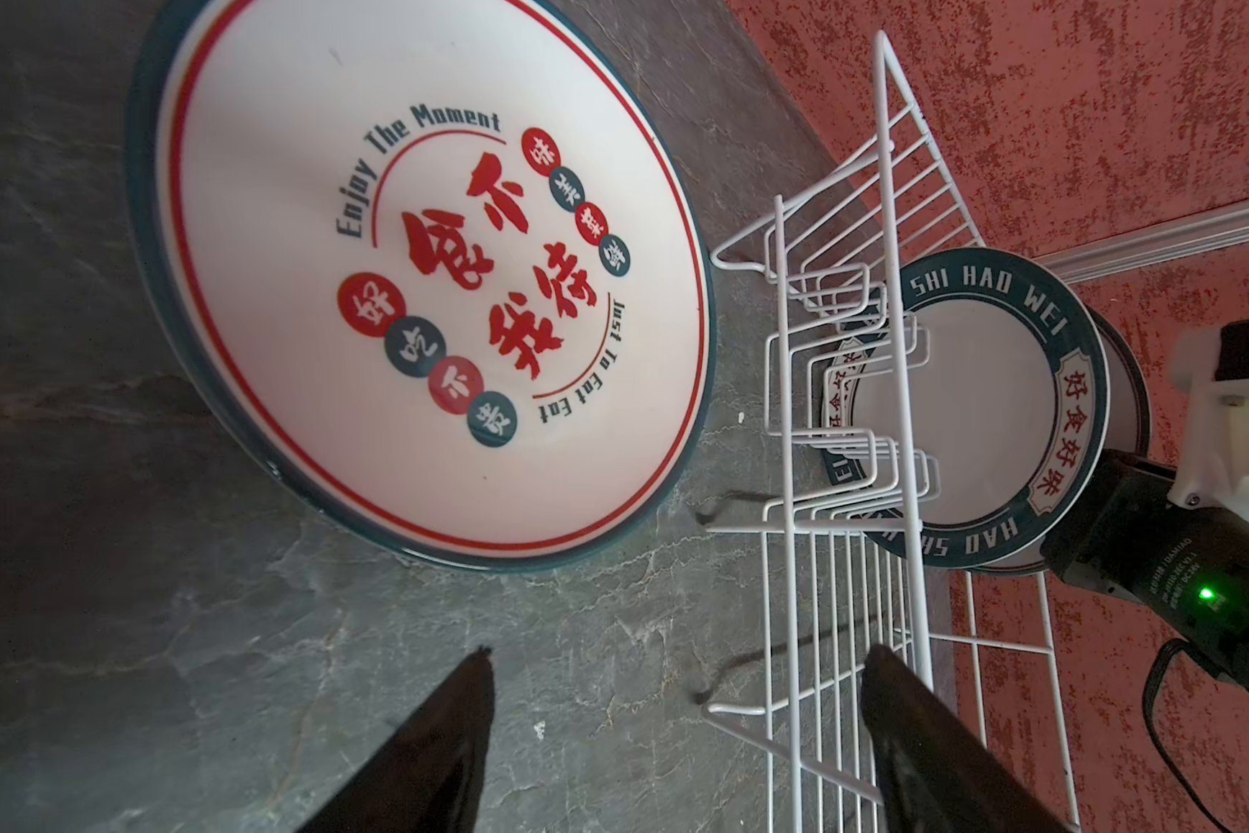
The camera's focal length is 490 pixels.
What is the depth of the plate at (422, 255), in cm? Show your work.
True span ~ 19.6 cm
Edge pixels: (142, 269), (706, 269)
Apparent span = 706 - 142 = 564 px
Depth = focal length * true span / apparent span = 490 * 19.6 / 564 = 17.0 cm
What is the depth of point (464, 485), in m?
0.154
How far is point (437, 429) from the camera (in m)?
0.154
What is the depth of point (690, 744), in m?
0.231
